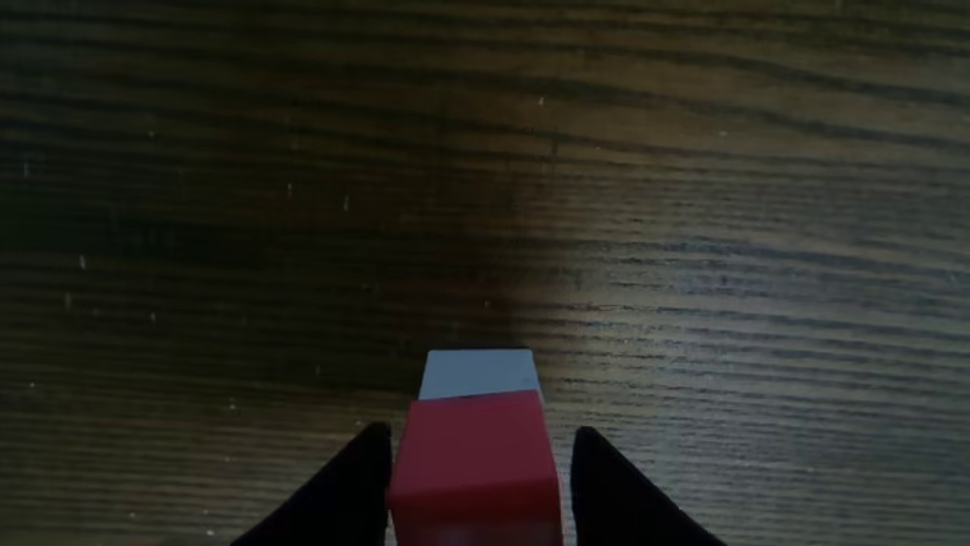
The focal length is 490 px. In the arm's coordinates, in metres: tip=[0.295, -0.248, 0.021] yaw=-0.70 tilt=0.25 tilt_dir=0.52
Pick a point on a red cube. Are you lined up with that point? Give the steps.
Red cube: pixel (473, 495)
Where the gripper would land: (475, 456)
Gap right in the picture ≈ 0.000 m
Gap up in the picture ≈ 0.008 m (measured parallel to the ground, though from here the point appears below the landing spot)
Picture right, in the arm's axes = (cos(yaw), sin(yaw)) = (cos(-0.70), sin(-0.70)) = (0.765, -0.644)
Picture up, in the arm's axes = (-sin(yaw), cos(yaw)) = (0.644, 0.765)
Move = gap right · picture right + gap up · picture up = 0.000 · (0.765, -0.644) + 0.008 · (0.644, 0.765) = (0.005, 0.006) m
New position = tip + move = (0.295, -0.248) + (0.005, 0.006) = (0.300, -0.242) m
Length of the move = √(0.005² + 0.006²) = 0.008 m
Lined up (within 0.02 m)? 0.008 < 0.02, so yes
